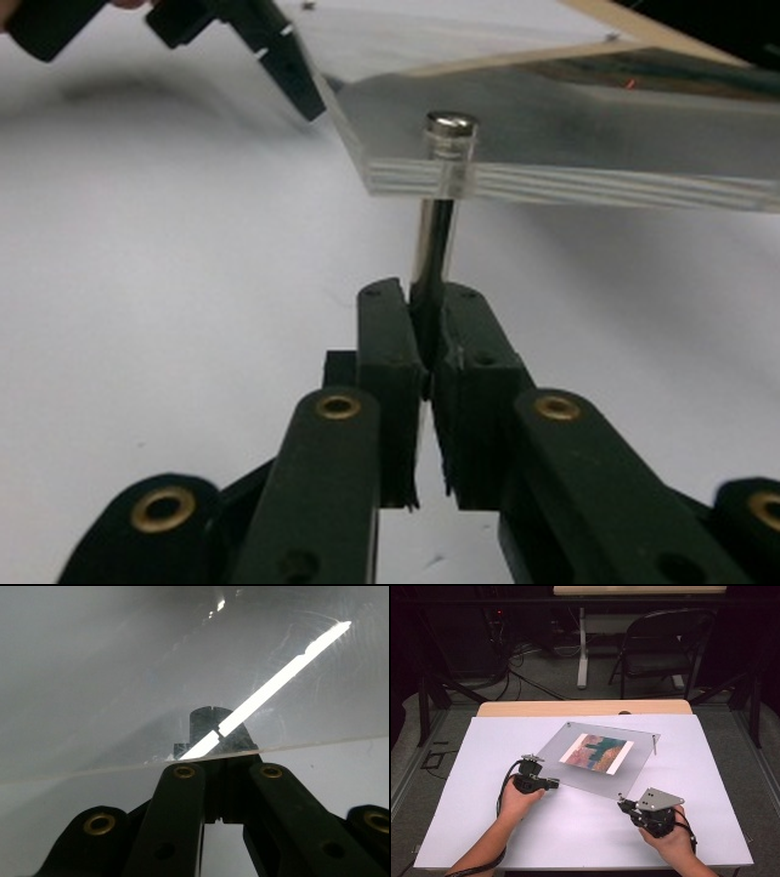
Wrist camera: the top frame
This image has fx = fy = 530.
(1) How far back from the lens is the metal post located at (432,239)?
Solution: 9.1 centimetres
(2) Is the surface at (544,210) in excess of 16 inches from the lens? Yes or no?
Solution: no
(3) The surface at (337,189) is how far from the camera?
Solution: 26.1 centimetres
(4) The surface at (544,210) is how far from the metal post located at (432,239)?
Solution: 19.1 centimetres
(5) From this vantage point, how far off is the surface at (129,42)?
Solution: 33.7 centimetres
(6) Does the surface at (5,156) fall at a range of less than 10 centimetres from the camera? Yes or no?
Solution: no
